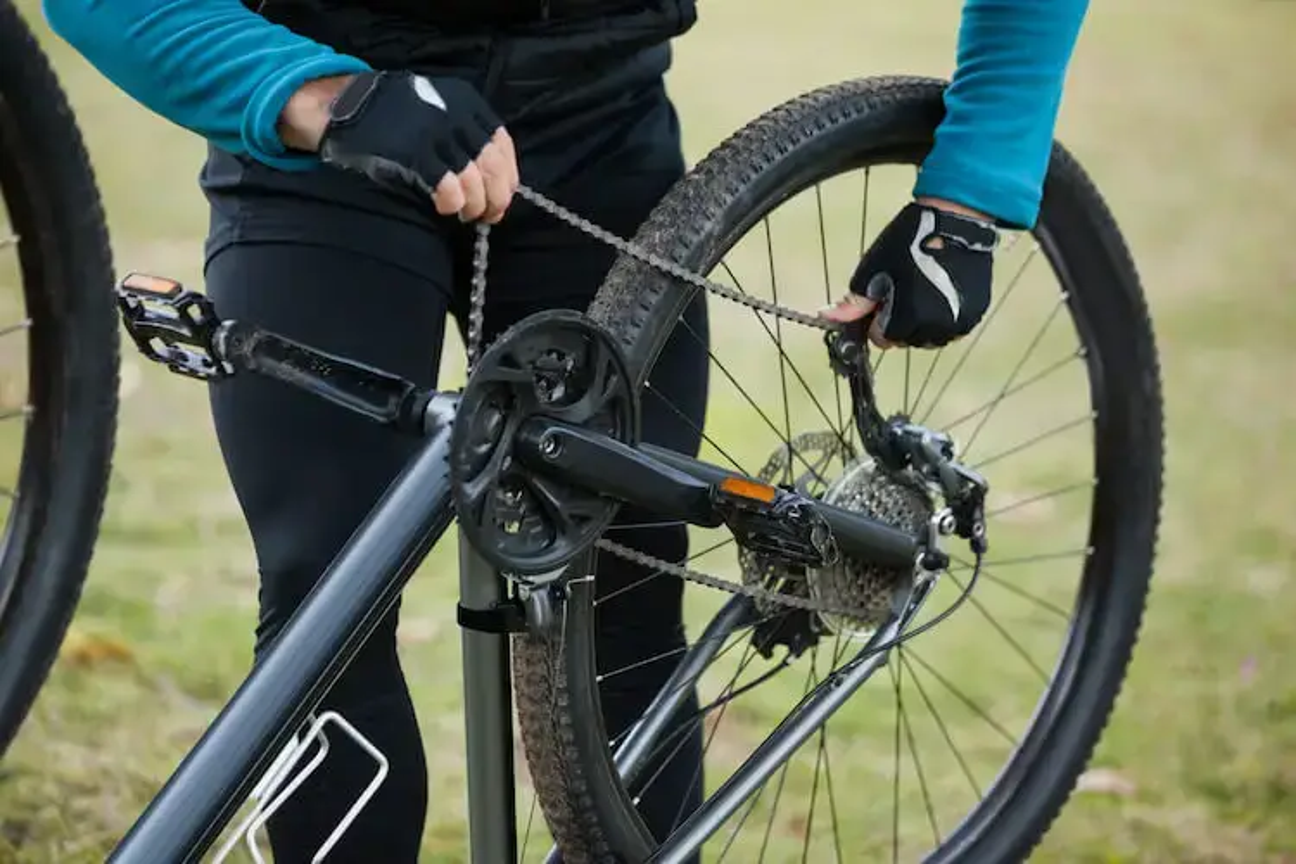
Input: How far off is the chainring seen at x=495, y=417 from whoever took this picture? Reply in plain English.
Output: From the viewpoint of this photo, the chainring seen at x=495, y=417 is 196.0cm away.
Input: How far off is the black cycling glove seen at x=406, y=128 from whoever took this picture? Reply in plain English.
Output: From the viewpoint of this photo, the black cycling glove seen at x=406, y=128 is 191.9cm away.
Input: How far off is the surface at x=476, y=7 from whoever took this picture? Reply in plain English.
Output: From the viewpoint of this photo, the surface at x=476, y=7 is 219.9cm away.
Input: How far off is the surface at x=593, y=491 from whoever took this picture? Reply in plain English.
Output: From the viewpoint of this photo, the surface at x=593, y=491 is 202.7cm away.
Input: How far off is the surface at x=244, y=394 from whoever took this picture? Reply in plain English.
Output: From the viewpoint of this photo, the surface at x=244, y=394 is 220.8cm away.
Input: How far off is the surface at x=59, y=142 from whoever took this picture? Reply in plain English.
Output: From the viewpoint of this photo, the surface at x=59, y=142 is 255.0cm away.
